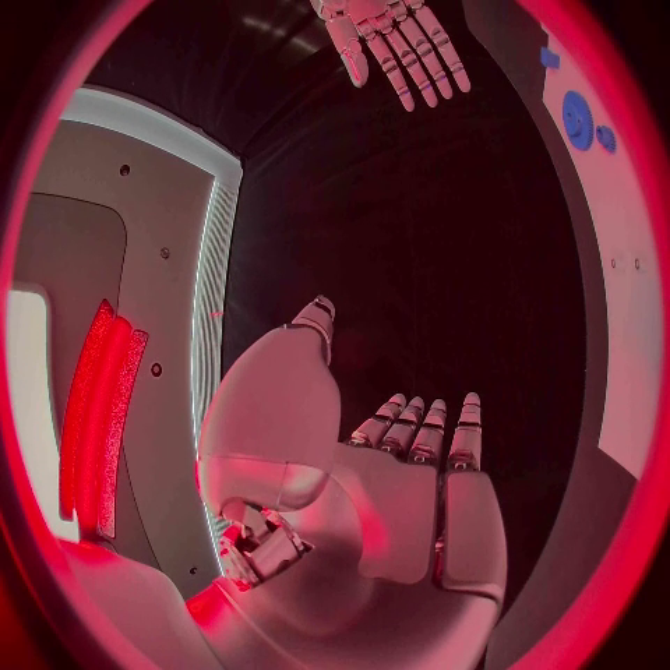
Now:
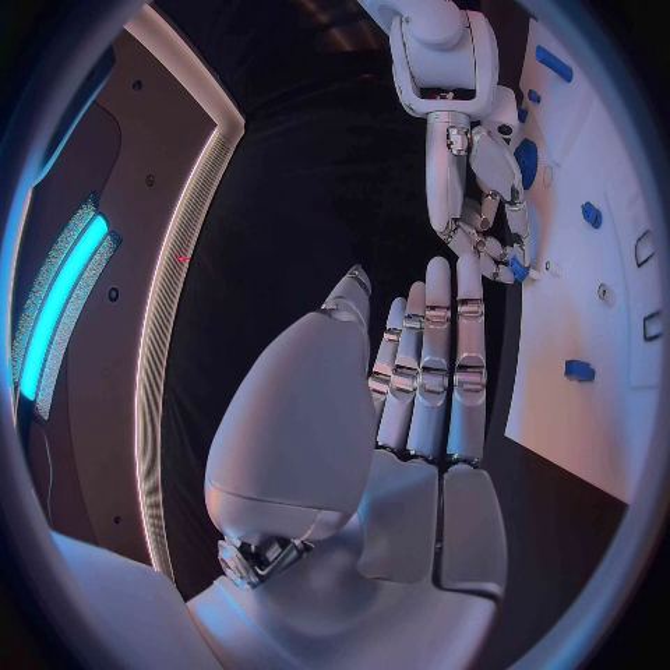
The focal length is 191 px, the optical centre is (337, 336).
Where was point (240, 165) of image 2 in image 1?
[248, 205]
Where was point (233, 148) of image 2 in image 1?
[237, 191]
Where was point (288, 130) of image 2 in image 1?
[285, 153]
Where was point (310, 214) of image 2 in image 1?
[332, 230]
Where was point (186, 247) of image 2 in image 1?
[216, 302]
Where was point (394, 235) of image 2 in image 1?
[427, 224]
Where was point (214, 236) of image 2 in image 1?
[241, 283]
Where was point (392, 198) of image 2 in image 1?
[414, 184]
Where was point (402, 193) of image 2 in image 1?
[423, 174]
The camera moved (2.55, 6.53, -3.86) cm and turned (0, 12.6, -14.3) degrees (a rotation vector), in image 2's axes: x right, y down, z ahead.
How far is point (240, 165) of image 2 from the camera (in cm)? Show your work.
Same point in image 1: (248, 205)
Lens distortion: too large to triangulate
Estimated depth ≈ 110.5 cm
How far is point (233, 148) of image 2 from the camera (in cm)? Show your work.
Same point in image 1: (237, 191)
Lens distortion: too large to triangulate
Estimated depth ≈ 122.0 cm
